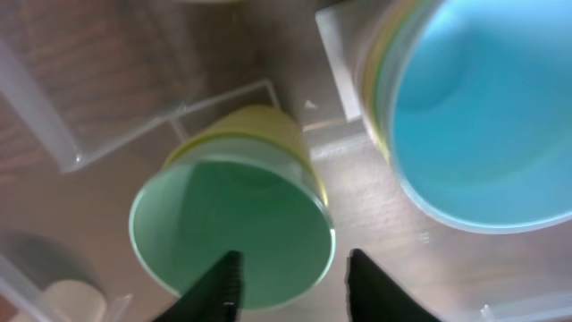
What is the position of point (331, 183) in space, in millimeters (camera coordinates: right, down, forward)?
(34, 18, 232)

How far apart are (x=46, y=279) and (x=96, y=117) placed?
200 mm

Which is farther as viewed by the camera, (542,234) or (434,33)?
(542,234)

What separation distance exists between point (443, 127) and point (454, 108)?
15mm

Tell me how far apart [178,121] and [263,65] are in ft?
0.25

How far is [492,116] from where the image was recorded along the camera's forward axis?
4.94 inches

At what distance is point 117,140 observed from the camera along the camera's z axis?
0.22 meters

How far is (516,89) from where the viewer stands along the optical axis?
12.0cm

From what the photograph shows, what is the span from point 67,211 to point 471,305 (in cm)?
39.8

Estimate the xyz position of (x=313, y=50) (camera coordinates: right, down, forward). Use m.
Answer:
(0.016, -0.071, 0.186)

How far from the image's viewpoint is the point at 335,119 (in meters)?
0.21

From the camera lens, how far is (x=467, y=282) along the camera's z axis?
279 millimetres

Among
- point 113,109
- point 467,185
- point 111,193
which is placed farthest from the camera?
point 111,193

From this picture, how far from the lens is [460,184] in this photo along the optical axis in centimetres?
10.4

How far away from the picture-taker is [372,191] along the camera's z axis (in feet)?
0.77

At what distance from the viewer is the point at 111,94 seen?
206mm

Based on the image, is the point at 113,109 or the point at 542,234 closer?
the point at 113,109
